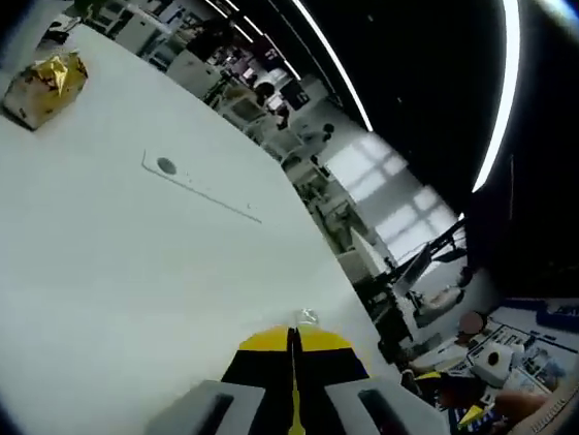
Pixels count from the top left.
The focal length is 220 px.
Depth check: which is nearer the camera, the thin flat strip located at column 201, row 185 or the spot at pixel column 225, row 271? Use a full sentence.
In this photo, of the thin flat strip located at column 201, row 185 and the spot at pixel column 225, row 271, the one closer to the camera is the spot at pixel column 225, row 271.
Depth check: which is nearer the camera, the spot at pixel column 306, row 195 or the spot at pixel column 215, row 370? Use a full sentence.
In this photo, of the spot at pixel column 306, row 195 and the spot at pixel column 215, row 370, the one closer to the camera is the spot at pixel column 215, row 370.
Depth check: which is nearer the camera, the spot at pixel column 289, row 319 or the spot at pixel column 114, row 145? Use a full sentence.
In this photo, of the spot at pixel column 289, row 319 and the spot at pixel column 114, row 145, the one closer to the camera is the spot at pixel column 114, row 145.
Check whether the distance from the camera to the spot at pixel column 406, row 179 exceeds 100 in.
Yes
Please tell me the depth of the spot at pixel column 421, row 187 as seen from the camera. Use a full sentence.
The distance between the lens and the spot at pixel column 421, row 187 is 173.1 in.
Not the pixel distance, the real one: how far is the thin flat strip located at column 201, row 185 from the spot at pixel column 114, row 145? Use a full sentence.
The vector from the thin flat strip located at column 201, row 185 to the spot at pixel column 114, row 145 has a length of 7.3 in.
